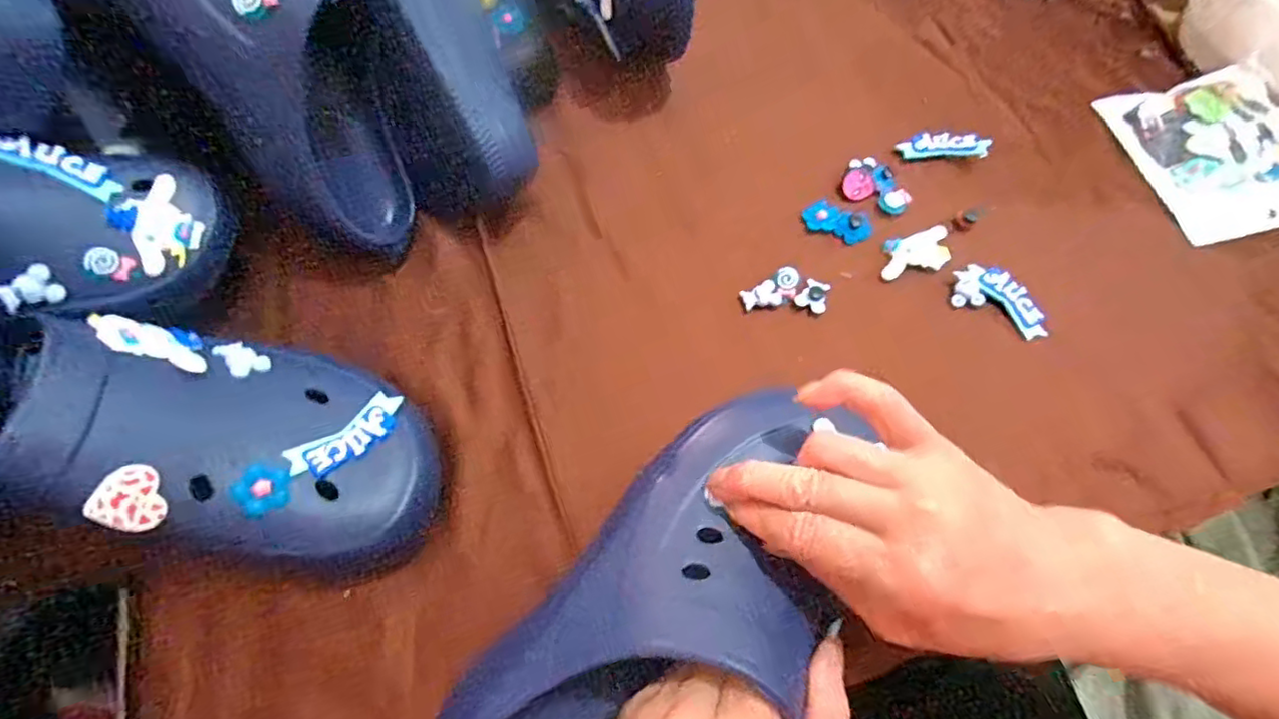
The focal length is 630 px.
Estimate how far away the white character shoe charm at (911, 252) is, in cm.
43.8
